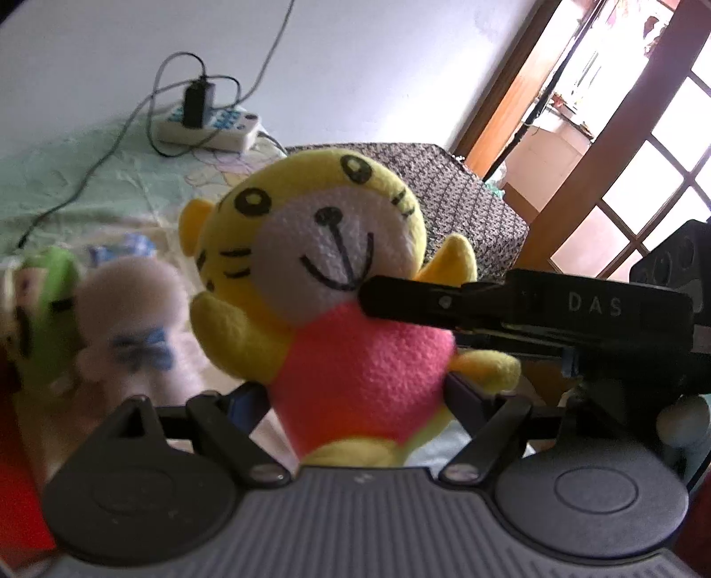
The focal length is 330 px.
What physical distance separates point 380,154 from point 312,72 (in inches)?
13.32

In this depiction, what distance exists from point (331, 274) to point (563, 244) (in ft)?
4.736

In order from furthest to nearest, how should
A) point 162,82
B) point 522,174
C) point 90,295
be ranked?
point 522,174 → point 162,82 → point 90,295

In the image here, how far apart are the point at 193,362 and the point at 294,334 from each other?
154 mm

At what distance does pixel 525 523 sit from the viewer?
0.043m

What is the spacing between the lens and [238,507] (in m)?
0.049

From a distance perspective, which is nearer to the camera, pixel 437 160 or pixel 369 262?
pixel 369 262

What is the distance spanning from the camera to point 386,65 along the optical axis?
2.339 feet

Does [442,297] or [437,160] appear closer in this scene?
[442,297]

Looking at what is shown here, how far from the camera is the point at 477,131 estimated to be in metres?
1.182

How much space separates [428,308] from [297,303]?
0.049 meters

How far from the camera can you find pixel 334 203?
0.124m

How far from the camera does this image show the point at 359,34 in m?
0.584

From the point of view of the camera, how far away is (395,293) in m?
0.125

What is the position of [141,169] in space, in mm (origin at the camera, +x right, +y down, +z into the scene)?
(-311, -176, 351)

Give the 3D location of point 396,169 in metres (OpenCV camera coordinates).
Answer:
(0.079, -0.356, 0.869)

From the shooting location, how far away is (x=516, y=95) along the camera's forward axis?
3.602 feet

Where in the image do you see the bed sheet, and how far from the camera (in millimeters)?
(111, 186), 314 millimeters
